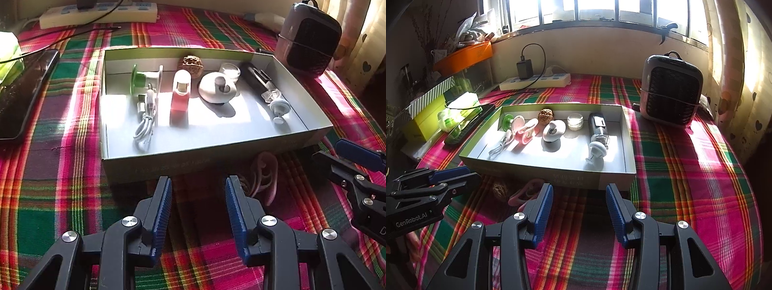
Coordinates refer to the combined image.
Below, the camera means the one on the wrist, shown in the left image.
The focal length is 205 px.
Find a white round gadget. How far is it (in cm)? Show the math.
Position in the image: (218, 90)
Endpoints: (203, 100), (229, 77)
Span in the image = √((229 − 203)² + (100 − 77)²) = 35 px
Real span ≈ 4.0 cm
Depth = focal length × real span ÷ span in the image = 205 × 4.0 ÷ 35 = 23.4 cm
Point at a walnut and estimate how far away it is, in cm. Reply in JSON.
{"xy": [192, 62], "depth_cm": 23.0}
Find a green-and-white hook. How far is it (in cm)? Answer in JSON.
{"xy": [145, 77], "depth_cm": 19.5}
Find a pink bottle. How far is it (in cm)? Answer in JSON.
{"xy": [180, 100], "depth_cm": 19.6}
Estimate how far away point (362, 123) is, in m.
0.308
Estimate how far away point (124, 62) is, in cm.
21.9
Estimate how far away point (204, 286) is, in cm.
10.9
